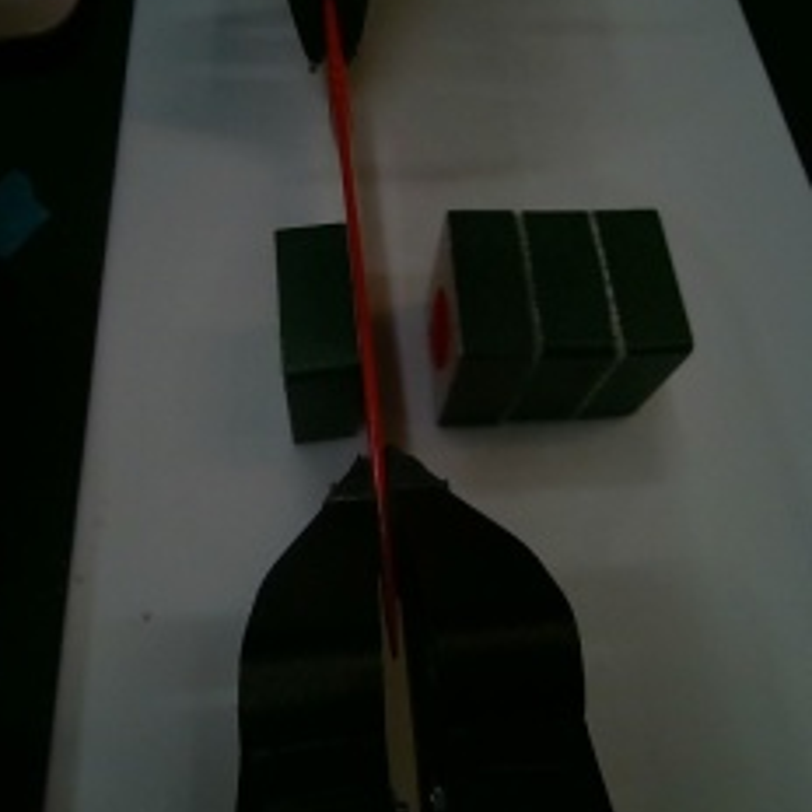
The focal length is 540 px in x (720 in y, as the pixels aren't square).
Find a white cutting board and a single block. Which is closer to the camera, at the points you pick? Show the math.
White cutting board: pixel (197, 155), depth: about 21.4 cm
Single block: pixel (330, 330), depth: about 14.6 cm
Comparison: 14.6 < 21.4
Closer to the camera: single block
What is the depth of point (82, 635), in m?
0.158
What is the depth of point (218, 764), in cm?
14.8
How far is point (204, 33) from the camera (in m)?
0.236
